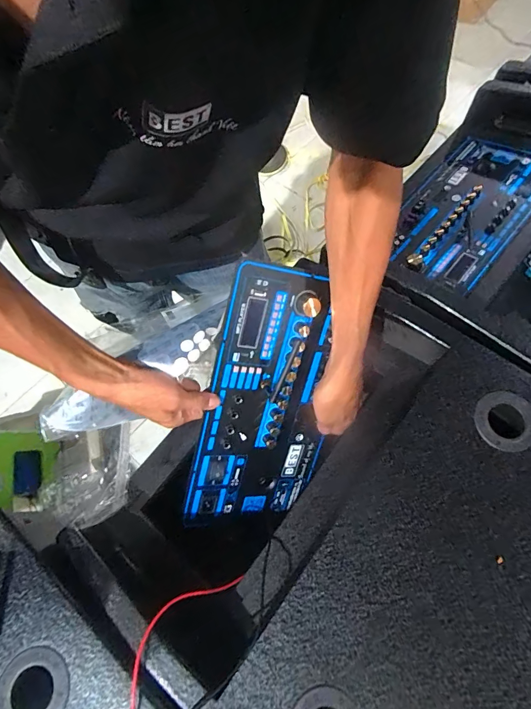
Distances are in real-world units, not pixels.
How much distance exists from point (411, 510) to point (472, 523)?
62 mm

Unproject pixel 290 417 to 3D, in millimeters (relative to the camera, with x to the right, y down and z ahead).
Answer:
(33, 85, 500)

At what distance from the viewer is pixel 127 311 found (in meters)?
0.75

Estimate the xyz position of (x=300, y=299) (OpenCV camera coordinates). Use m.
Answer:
(0.042, -0.064, 0.435)

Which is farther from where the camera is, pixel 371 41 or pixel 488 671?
pixel 488 671

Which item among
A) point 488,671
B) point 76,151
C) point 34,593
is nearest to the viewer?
point 76,151

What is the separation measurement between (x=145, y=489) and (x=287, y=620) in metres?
0.25

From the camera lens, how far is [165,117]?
21.9 centimetres

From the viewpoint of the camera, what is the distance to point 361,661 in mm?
343

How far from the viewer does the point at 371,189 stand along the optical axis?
33.8cm

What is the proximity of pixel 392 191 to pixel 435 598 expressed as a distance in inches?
15.29

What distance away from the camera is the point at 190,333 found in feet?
1.41

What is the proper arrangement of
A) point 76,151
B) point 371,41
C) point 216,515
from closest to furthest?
1. point 371,41
2. point 76,151
3. point 216,515

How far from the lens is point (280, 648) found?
351mm

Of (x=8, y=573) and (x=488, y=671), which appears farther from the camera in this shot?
(x=8, y=573)

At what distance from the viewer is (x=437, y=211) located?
0.64 m

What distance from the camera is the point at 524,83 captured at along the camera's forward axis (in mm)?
674

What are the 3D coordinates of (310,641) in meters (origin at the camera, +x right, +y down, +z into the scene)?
(0.043, 0.273, 0.352)

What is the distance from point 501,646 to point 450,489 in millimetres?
137

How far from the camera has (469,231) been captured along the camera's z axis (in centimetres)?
59.1

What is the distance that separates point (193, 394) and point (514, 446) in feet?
1.18

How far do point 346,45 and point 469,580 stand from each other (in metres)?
0.45
